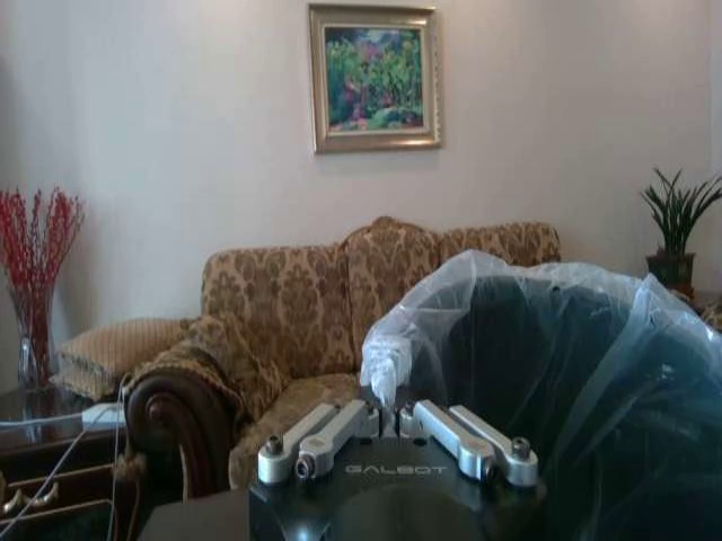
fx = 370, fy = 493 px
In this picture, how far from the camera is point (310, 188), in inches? 87.4 in or so.
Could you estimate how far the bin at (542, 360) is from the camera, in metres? The depth is 0.297 m.
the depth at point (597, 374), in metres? About 0.275 m from the camera.
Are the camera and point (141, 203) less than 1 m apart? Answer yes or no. No.
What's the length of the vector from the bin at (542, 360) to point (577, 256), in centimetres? The distance is about 245.6 cm.
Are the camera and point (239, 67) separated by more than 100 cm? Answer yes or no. Yes.
